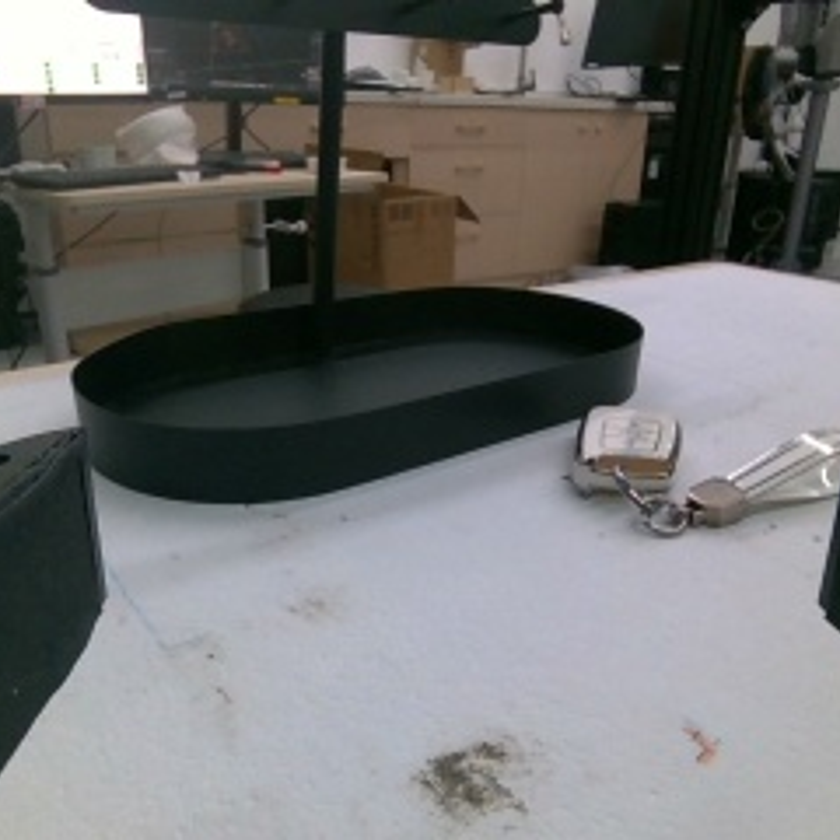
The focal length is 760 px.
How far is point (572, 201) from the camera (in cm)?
320.2
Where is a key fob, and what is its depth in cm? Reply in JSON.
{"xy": [624, 439], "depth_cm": 29.7}
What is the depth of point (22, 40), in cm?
147.4
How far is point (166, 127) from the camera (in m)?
1.712
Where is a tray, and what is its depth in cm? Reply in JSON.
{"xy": [278, 404], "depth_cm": 37.3}
